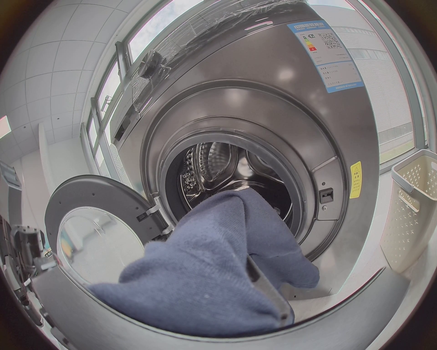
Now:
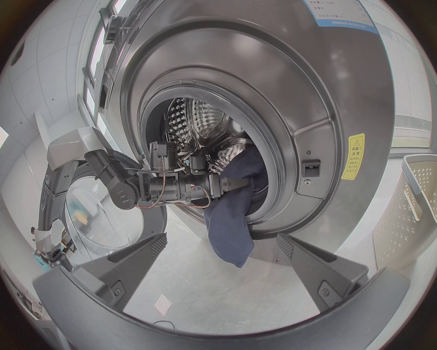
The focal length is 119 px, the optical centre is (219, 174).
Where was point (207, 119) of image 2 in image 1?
[212, 164]
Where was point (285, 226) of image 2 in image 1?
[309, 253]
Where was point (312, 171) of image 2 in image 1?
[327, 198]
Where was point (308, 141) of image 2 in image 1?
[323, 174]
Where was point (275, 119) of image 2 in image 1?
[298, 161]
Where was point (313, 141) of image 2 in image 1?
[326, 174]
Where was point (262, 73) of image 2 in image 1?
[289, 127]
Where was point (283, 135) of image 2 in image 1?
[304, 173]
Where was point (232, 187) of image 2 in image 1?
moved
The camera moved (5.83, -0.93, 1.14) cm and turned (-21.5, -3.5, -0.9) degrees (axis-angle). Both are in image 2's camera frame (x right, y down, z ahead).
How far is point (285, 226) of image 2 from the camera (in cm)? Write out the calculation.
Same point in image 1: (309, 253)
Lens distortion: too large to triangulate
Depth ≈ 20.4 cm
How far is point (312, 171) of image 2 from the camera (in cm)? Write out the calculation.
Same point in image 1: (327, 198)
Lens distortion: too large to triangulate
Depth ≈ 11.6 cm
